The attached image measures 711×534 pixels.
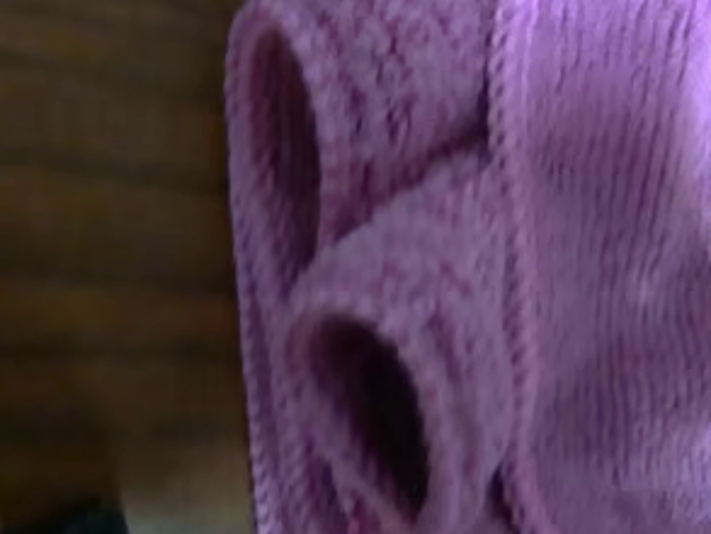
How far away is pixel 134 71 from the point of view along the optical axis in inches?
4.07

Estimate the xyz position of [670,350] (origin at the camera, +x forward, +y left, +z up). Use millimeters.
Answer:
(99, -41, -11)

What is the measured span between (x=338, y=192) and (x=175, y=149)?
3.1 cm

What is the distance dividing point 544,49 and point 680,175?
0.082 ft

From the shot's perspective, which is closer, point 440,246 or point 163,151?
point 440,246

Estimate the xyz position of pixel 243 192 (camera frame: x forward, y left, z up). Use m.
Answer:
(0.102, 0.013, 0.009)

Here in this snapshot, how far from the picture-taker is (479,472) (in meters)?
0.080

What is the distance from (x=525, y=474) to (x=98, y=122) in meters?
0.067

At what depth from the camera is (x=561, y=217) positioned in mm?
91

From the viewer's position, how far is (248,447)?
0.111 metres

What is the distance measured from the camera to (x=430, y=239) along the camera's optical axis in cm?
8.1

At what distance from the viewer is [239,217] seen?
0.105m

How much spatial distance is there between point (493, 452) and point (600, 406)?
0.022 meters

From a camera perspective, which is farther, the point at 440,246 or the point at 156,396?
the point at 156,396

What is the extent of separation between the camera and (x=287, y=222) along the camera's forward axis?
0.099m

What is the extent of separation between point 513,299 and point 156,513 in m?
0.055

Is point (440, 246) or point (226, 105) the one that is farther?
point (226, 105)

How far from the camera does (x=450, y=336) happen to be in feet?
0.255

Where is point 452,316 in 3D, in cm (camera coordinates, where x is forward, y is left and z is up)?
(7.8, -1.0, -0.5)

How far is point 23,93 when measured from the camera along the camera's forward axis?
9.9 cm

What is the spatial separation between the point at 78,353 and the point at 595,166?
0.219ft
